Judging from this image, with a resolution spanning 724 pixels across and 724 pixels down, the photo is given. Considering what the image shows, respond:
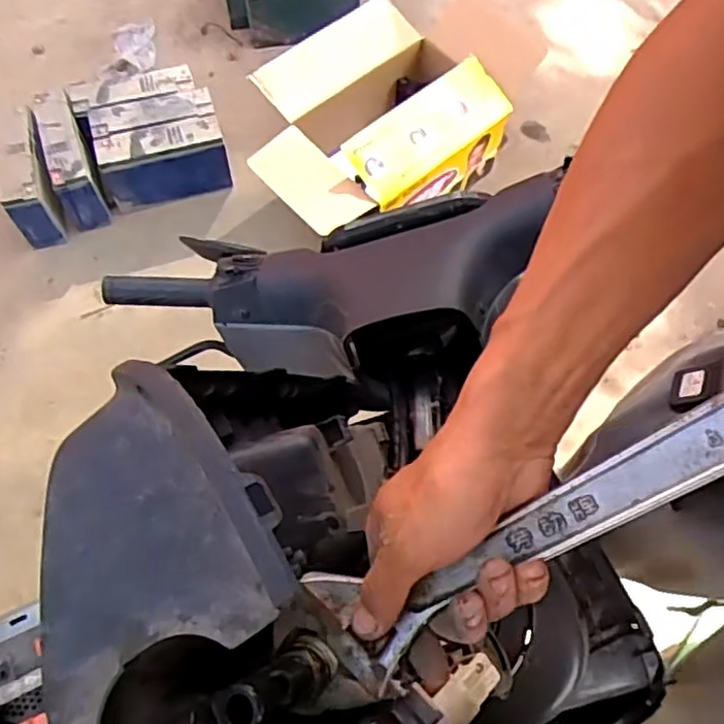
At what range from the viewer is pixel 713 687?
60.1 centimetres

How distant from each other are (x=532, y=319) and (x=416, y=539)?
0.119m

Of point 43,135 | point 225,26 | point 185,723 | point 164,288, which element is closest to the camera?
point 185,723

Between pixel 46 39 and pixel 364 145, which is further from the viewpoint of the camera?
pixel 46 39

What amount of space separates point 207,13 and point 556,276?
2.026 m

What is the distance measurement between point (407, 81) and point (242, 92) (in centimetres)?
42.0

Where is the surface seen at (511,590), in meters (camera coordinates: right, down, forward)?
(0.072, 0.110, 0.320)

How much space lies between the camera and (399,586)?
329 millimetres

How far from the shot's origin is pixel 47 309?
1509mm

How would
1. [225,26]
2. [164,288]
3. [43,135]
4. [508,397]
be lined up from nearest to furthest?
[508,397], [164,288], [43,135], [225,26]

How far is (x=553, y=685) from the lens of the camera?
24.13 inches

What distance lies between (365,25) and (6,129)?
39.95 inches

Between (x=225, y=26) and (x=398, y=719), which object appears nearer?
(x=398, y=719)

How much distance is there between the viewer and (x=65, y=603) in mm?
327

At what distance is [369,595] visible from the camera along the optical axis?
1.118 feet

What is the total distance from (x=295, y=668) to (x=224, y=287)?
419 mm

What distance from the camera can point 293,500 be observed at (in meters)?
0.415

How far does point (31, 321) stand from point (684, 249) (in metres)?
1.488

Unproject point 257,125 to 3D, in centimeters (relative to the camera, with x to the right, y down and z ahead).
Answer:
(-24.7, -55.9, 157.3)

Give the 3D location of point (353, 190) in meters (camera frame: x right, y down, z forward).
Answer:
(-0.018, -0.351, 1.361)

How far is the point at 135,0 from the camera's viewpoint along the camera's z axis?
203.7 cm

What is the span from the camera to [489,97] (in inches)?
56.06

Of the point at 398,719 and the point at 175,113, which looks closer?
the point at 398,719
